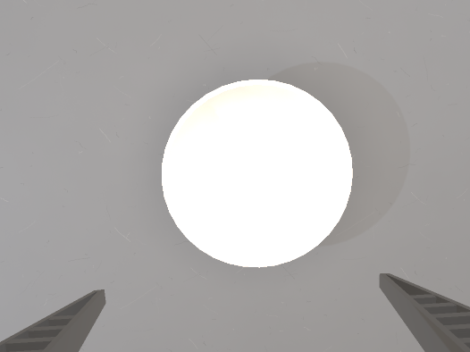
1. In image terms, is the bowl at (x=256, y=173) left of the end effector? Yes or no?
no
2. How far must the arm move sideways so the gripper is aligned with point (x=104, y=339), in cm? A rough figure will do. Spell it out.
ten centimetres to the left
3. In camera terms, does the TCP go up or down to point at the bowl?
up
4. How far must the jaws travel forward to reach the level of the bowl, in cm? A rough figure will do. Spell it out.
thirteen centimetres
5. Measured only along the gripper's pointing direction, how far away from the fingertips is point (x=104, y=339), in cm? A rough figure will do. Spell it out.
thirteen centimetres
